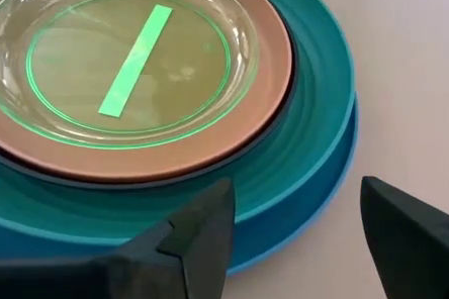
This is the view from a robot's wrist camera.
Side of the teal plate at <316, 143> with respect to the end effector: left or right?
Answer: right
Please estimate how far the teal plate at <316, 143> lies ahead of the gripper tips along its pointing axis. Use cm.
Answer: 8.3 centimeters
